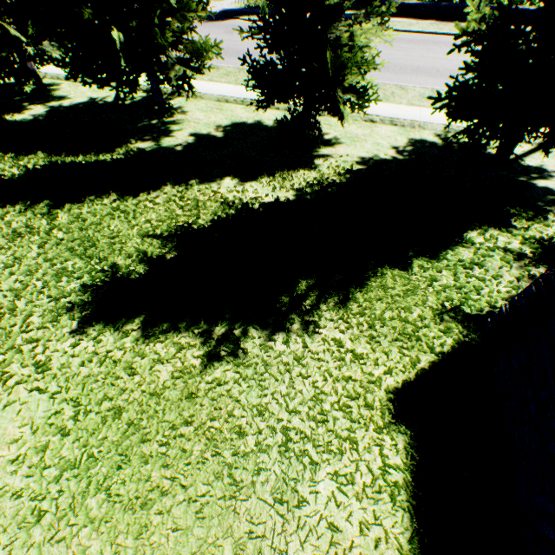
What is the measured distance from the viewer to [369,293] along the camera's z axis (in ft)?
14.0

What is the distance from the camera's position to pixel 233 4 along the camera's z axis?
21.9 metres

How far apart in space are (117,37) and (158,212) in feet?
15.2

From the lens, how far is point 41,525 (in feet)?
7.88

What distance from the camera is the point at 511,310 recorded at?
311 cm

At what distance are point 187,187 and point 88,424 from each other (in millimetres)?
5219

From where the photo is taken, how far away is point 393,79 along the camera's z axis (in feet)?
38.8

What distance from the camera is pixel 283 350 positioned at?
11.6 feet

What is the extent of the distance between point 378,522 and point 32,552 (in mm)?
2911

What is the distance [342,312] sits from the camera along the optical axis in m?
4.00

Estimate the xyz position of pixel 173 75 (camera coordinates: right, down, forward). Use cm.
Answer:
(-299, -576, 793)

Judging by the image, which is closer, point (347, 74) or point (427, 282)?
point (427, 282)

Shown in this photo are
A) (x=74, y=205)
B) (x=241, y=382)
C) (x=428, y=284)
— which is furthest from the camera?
(x=74, y=205)

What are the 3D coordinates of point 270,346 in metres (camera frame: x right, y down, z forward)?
(-0.10, 0.90, 3.60)

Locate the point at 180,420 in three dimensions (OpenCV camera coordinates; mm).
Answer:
(-1039, 1532, 2980)

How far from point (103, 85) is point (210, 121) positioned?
323 cm

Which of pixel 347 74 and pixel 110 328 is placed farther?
pixel 347 74

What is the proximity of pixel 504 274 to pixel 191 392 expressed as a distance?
5.12 m

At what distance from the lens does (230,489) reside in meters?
2.57

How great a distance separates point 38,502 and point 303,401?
8.57 feet

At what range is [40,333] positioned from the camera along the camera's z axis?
367cm

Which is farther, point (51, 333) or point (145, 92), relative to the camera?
point (145, 92)

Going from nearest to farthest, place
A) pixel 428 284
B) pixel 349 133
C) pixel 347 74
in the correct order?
pixel 428 284
pixel 347 74
pixel 349 133
